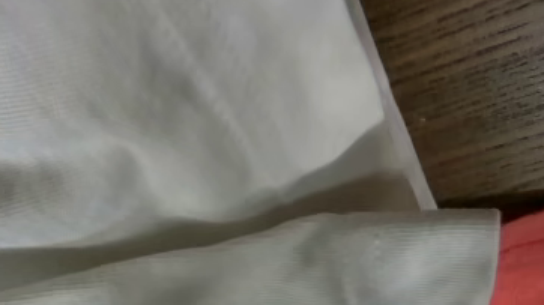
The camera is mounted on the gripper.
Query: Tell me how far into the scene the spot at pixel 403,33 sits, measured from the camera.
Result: 8.8 centimetres
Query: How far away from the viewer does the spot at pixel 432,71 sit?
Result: 9.1 centimetres
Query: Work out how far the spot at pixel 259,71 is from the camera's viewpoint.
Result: 8.4 centimetres
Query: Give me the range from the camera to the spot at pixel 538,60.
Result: 9.0 centimetres
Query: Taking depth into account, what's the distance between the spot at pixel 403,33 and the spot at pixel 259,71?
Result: 2.7 centimetres
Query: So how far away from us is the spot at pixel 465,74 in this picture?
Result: 9.1 centimetres
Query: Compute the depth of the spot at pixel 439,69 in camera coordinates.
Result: 9.1 centimetres
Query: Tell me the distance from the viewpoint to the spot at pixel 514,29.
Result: 8.7 centimetres
